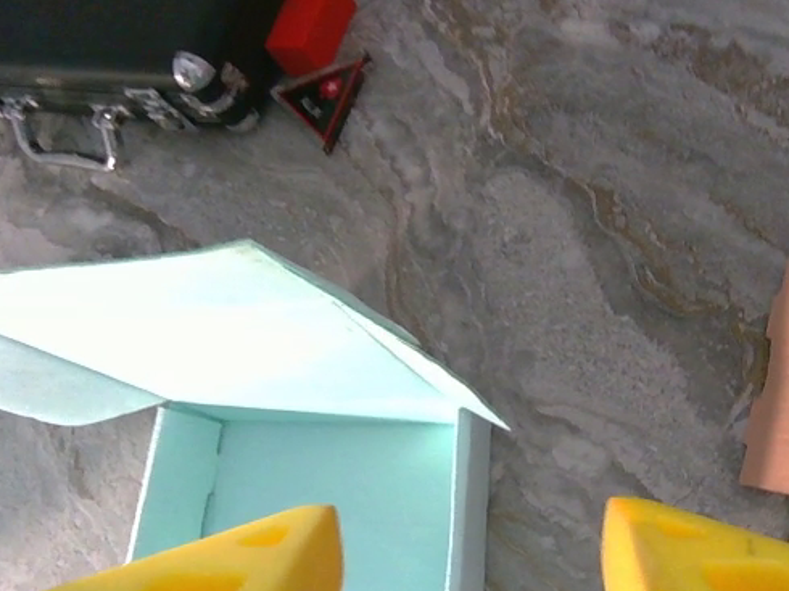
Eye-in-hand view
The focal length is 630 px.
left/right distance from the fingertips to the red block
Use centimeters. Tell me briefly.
Should be 9.3 centimeters to the left.
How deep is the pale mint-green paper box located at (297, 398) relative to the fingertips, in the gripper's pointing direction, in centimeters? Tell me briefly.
The pale mint-green paper box: 15.7 centimeters.
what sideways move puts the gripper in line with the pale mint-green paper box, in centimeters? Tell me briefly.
Approximately 7.3 centimeters to the left.
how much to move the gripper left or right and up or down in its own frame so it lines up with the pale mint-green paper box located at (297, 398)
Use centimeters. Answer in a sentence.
It's 7.3 centimeters to the left and 8.5 centimeters down in the gripper's frame.
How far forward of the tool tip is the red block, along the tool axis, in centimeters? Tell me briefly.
About 34.2 centimeters.
